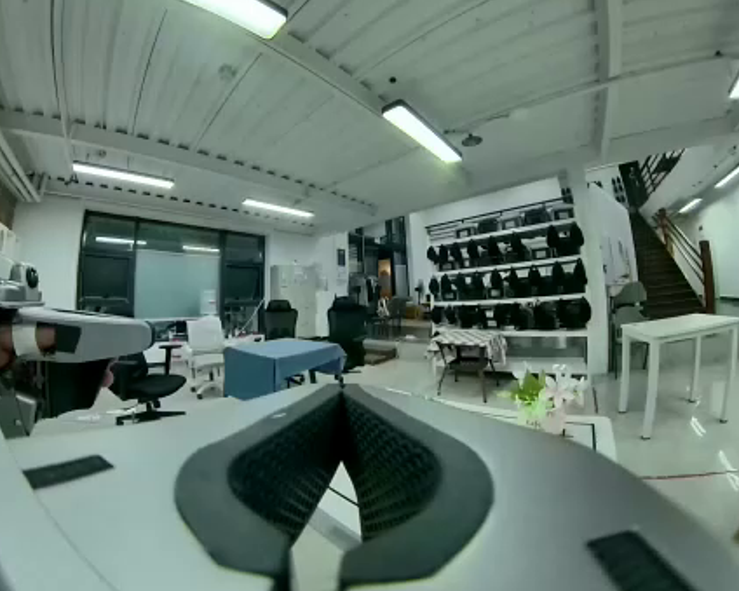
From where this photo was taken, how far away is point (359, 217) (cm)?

Roughly 507 cm from the viewpoint.

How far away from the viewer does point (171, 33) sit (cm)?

I'd estimate 93 cm.

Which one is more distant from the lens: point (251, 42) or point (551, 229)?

I think point (551, 229).

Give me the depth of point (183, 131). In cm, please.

Point (183, 131) sits about 203 cm away.

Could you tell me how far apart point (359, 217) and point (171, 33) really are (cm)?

roughly 429 cm

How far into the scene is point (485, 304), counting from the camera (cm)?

About 330 cm from the camera.

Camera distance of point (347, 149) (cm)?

Roughly 278 cm from the viewpoint.

